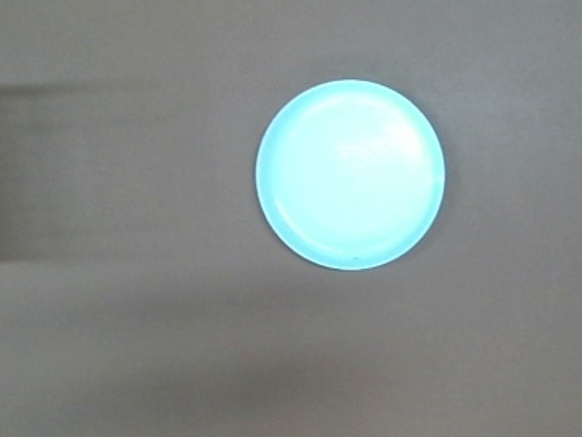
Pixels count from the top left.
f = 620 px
Depth to pixel (562, 150), please. No need to be exact. Answer in a sentence.
The camera's distance to pixel (562, 150) comes out to 60cm.

What depth would a depth sensor at the camera report for pixel (285, 61)? No need to be exact. Answer in a sentence.
Pixel (285, 61) sits 63cm from the camera.

Is the camera more than 40cm away from pixel (264, 293)?
yes

please estimate depth for pixel (183, 166)
No need to be exact. Answer in a sentence.
The camera is separated from pixel (183, 166) by 65cm.

For this image, determine the depth of pixel (194, 367). No need to be exact. Answer in a sentence.
The estimated depth of pixel (194, 367) from the camera is 66cm.

how far away is pixel (420, 402) from the camera in this shot
No need to be exact. Answer in a sentence.
Pixel (420, 402) has a depth from the camera of 63cm.

Quick one: depth of pixel (546, 19)? No need to be exact. Answer in a sentence.
Along the camera's viewing axis, pixel (546, 19) is 60cm out.

